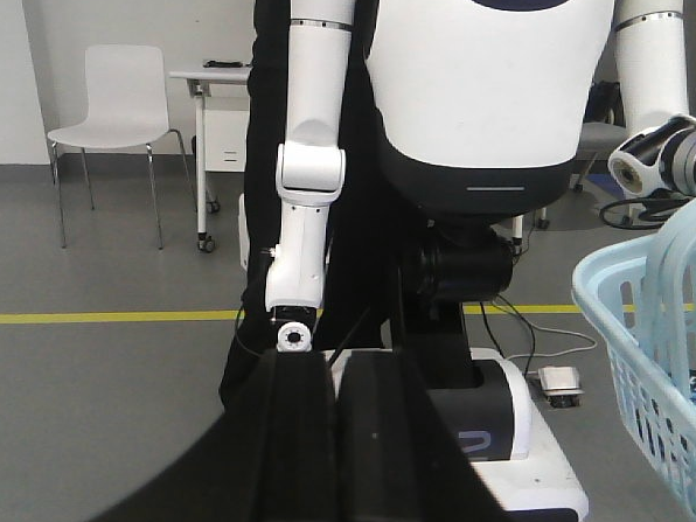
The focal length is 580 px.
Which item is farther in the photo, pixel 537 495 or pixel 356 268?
pixel 356 268

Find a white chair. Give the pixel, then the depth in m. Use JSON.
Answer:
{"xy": [112, 102], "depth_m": 2.613}

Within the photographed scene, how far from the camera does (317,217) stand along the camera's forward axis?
84.4 cm

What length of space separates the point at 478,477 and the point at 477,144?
67.5 centimetres

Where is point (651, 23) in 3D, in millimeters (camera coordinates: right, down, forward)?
(395, -310, 753)

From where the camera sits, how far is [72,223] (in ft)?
8.912

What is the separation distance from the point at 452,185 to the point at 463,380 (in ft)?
1.348

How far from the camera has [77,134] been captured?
2433 mm

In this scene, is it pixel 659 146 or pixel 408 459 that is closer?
pixel 408 459

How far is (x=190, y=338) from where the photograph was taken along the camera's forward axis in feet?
6.140

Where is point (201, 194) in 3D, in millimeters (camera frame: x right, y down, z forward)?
(-621, -282, 2422)

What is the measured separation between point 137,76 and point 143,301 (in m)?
1.156

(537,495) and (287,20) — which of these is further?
(537,495)

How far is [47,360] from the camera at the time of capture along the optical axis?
175.8 cm

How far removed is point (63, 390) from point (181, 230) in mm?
1135

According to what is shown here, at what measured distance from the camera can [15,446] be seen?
4.726ft

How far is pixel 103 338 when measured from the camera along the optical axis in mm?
1863

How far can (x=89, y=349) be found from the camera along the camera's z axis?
180.9 centimetres
